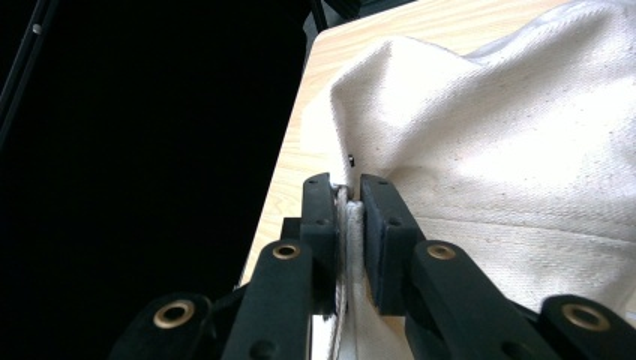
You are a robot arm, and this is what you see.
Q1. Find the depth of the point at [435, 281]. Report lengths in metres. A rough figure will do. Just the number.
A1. 0.06

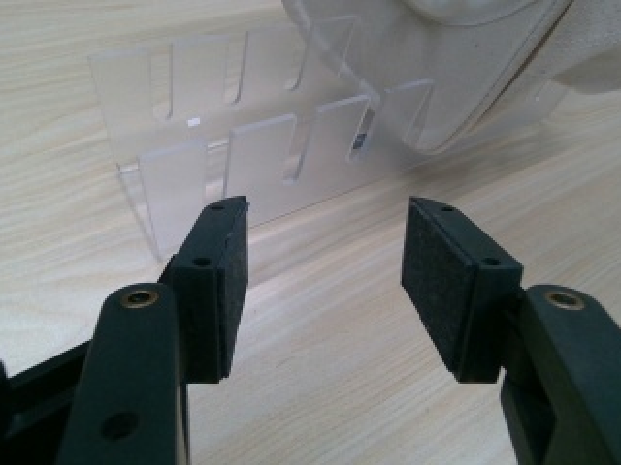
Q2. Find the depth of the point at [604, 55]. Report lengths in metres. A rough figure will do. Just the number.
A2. 0.14

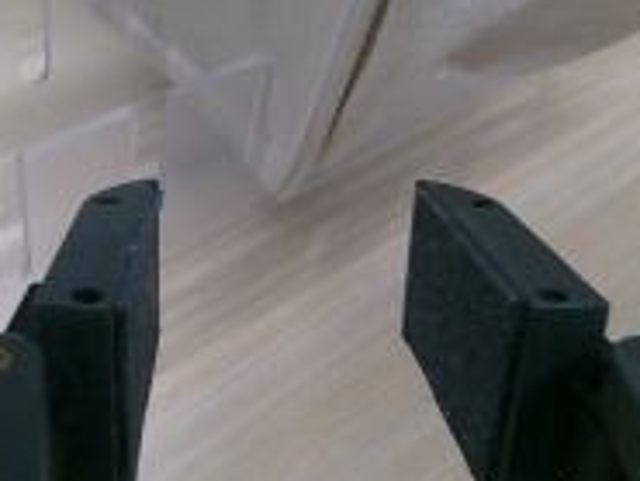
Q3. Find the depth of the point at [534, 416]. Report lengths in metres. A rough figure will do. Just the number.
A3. 0.09

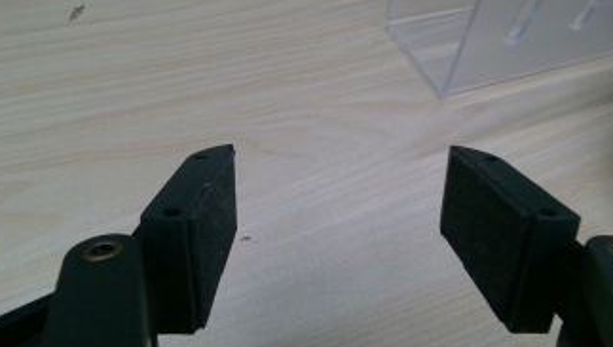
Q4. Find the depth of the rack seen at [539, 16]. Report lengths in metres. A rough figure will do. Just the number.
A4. 0.18

